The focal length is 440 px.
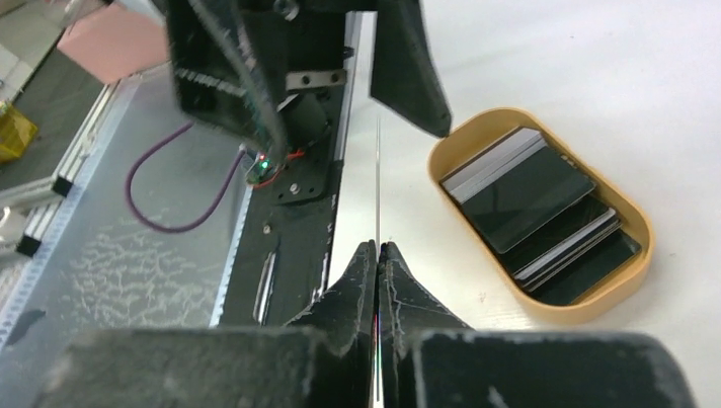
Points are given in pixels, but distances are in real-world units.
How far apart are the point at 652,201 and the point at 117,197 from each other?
66.5 centimetres

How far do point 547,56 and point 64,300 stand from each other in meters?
0.650

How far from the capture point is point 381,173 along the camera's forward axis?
460mm

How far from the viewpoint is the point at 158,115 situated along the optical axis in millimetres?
739

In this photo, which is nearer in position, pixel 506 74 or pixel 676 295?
pixel 676 295

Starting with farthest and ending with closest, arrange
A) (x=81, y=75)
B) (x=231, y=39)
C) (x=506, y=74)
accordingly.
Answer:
(x=81, y=75)
(x=506, y=74)
(x=231, y=39)

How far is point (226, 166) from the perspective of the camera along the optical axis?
0.576 meters

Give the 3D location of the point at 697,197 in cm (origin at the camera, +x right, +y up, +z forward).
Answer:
(25.0, 0.4, 30.9)

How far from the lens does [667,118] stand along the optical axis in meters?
0.350

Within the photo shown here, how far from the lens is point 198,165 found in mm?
609

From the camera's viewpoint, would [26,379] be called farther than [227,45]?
Yes

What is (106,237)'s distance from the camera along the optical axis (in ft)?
2.006

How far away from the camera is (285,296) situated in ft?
1.403

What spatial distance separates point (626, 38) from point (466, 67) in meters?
0.160

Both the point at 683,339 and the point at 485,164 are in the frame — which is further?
the point at 485,164

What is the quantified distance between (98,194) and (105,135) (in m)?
0.154

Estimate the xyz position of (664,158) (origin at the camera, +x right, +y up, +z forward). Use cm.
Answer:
(24.3, 3.6, 33.5)

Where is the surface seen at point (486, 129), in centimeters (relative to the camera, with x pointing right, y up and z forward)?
(11.5, 6.8, 39.1)

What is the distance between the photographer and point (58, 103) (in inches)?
133.50

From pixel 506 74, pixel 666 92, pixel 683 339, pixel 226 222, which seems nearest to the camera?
pixel 683 339

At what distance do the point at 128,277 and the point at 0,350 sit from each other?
204mm

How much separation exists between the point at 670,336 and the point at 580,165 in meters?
0.130

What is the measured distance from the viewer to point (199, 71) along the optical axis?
0.211m
